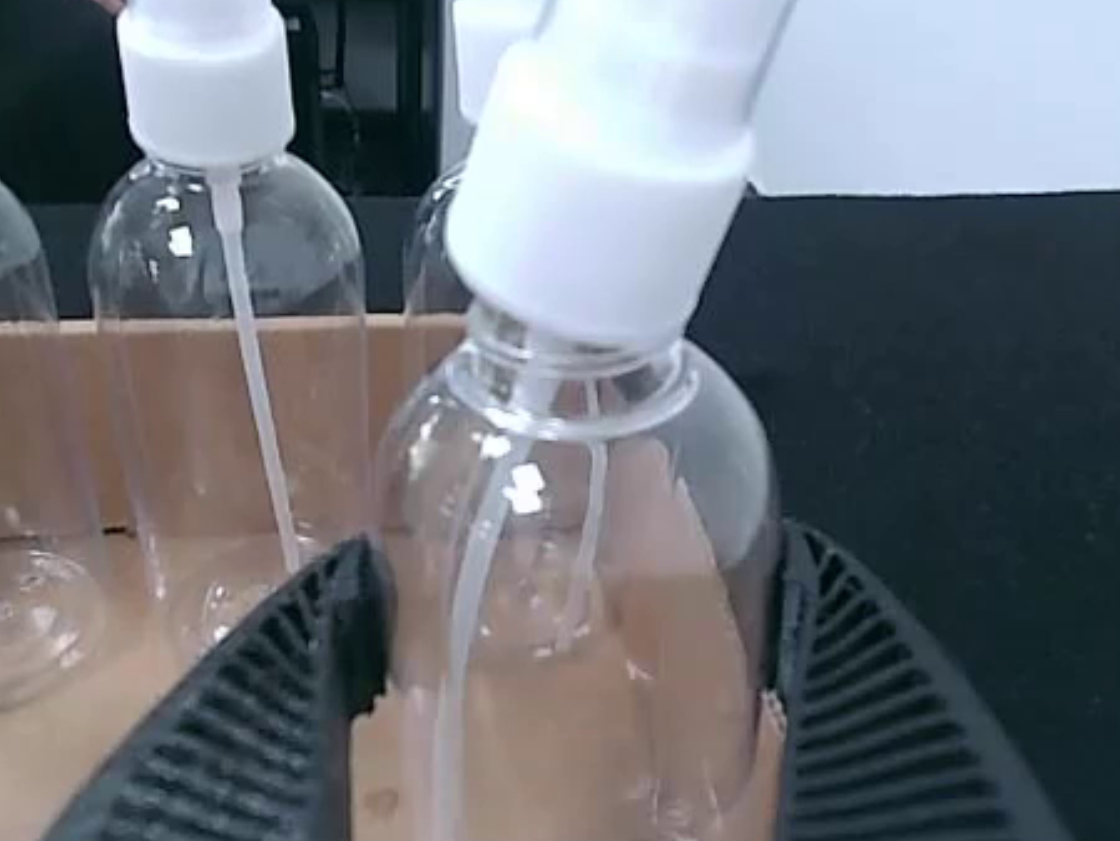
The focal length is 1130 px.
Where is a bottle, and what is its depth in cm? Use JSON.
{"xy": [225, 257], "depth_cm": 17.5}
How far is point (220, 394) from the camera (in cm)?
18.7
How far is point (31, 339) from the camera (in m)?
0.194
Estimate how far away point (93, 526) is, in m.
0.225
